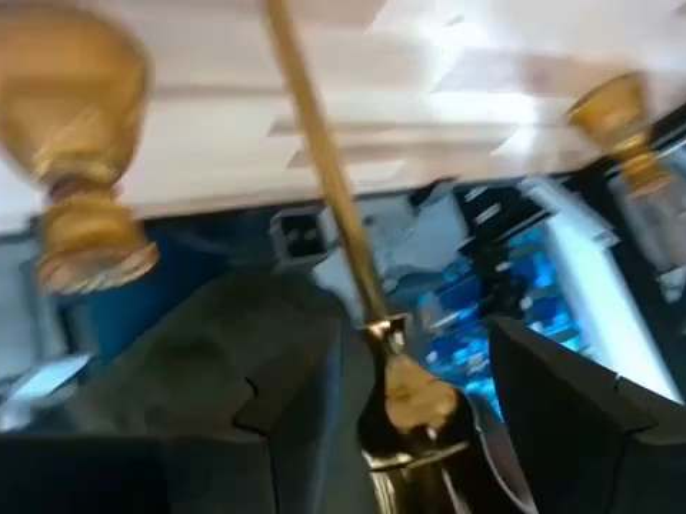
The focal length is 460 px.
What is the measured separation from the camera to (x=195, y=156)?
298 millimetres

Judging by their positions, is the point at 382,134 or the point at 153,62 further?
the point at 382,134

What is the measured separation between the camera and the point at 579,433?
0.215ft

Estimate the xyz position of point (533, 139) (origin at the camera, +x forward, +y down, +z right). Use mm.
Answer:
(447, -117, 190)

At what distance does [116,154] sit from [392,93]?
174 millimetres

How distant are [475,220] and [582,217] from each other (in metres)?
0.22

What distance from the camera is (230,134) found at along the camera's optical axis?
0.950 feet

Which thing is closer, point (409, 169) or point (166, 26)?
point (166, 26)

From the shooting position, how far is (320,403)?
82mm

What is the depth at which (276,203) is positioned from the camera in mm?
396

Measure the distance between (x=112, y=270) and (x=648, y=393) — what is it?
17.8 cm

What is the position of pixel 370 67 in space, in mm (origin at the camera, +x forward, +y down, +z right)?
(267, -109, 16)

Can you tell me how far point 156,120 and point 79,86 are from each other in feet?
0.25

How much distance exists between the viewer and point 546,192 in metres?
0.57

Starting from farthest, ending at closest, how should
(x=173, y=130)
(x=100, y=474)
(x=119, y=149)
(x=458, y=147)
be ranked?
(x=458, y=147)
(x=173, y=130)
(x=119, y=149)
(x=100, y=474)

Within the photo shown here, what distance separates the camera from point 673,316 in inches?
20.97

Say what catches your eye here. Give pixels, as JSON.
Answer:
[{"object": "stem", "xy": [330, 186]}]

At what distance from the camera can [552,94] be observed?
14.52 inches
